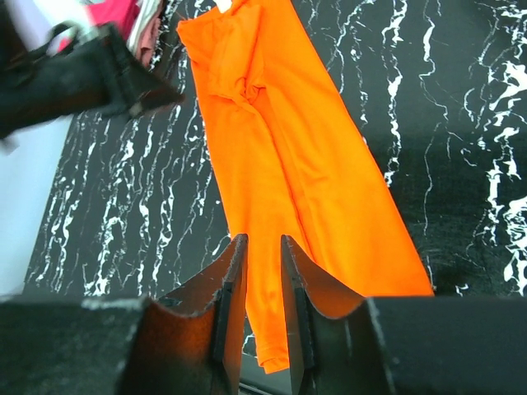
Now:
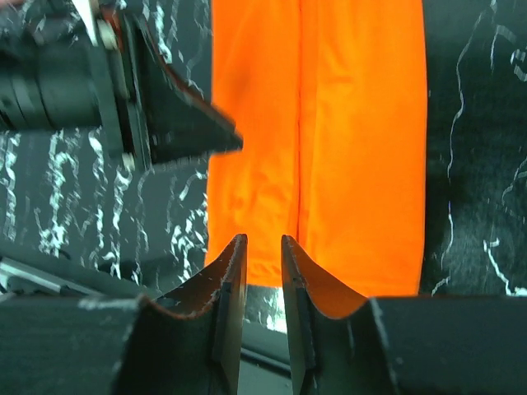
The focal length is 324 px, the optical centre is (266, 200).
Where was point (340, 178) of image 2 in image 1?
[343, 237]
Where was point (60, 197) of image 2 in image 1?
[107, 253]
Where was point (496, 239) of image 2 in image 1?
[465, 285]
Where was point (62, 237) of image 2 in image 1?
[104, 288]
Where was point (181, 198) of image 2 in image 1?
[213, 254]
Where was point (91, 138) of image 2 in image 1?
[141, 205]
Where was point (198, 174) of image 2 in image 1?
[229, 235]
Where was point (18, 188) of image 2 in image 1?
[70, 245]
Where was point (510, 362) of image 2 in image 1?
on the gripper
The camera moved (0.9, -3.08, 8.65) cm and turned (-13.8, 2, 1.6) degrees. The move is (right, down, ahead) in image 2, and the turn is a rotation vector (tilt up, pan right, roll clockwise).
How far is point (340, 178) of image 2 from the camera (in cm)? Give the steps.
Same point in image 1: (343, 237)
Lens distortion: small
Without the rotation = (343, 237) rotated by (13.8, -2, -1.6) degrees = (331, 157)
Shift in y = 157 - 178 = -21 px
Pixels from centre = 157 - 200 = -43 px
Depth = (focal length · move down - pixels from centre · move ahead) / shift = (324 · (-3.08) - (-43) · 8.65) / (-21) = (-997.92 - (-371.95)) / (-21) = -625.97 / (-21) = 29.8 cm
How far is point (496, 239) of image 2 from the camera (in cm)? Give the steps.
Same point in image 1: (465, 285)
Lens distortion: small
Without the rotation = (465, 285) rotated by (13.8, -2, -1.6) degrees = (445, 199)
Shift in x = 445 - 496 = -51 px
Pixels from centre = 445 - 266 = 179 px
Depth = (focal length · move right - pixels from centre · move ahead) / shift = (324 · 0.9 - 179 · 8.65) / (-51) = (291.6 - 1548.35) / (-51) = -1256.75 / (-51) = 24.6 cm
